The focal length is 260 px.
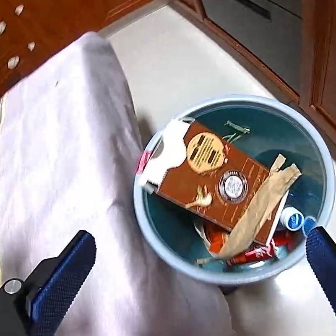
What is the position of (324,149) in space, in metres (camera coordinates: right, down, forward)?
(0.176, -0.021, 0.253)

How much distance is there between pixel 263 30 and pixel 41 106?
596mm

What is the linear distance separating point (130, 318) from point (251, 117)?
288 millimetres

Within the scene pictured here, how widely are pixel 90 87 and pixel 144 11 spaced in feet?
4.155

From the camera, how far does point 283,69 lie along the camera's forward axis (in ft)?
2.134

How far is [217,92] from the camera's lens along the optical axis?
0.921 meters

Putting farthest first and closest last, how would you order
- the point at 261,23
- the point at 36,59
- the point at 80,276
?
the point at 36,59
the point at 261,23
the point at 80,276

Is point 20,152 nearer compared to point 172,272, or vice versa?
point 172,272

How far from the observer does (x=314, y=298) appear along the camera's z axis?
1.702ft

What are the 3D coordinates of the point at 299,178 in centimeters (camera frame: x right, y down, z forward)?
(19.3, 1.7, 34.4)

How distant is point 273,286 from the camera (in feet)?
1.894

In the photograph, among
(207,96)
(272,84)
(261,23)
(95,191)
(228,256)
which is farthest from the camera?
(207,96)

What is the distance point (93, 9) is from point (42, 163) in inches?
50.30

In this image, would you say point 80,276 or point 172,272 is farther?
point 172,272

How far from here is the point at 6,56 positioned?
46.81 inches

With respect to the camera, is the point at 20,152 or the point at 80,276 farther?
the point at 20,152

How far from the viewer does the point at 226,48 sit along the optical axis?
100.3 centimetres

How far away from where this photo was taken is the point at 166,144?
323mm

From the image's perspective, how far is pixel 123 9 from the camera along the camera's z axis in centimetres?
129.0

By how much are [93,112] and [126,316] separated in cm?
26.1

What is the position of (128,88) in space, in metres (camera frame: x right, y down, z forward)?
(-0.097, -0.186, 0.582)

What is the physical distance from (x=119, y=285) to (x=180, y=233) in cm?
16.6

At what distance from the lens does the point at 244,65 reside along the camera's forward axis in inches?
36.35
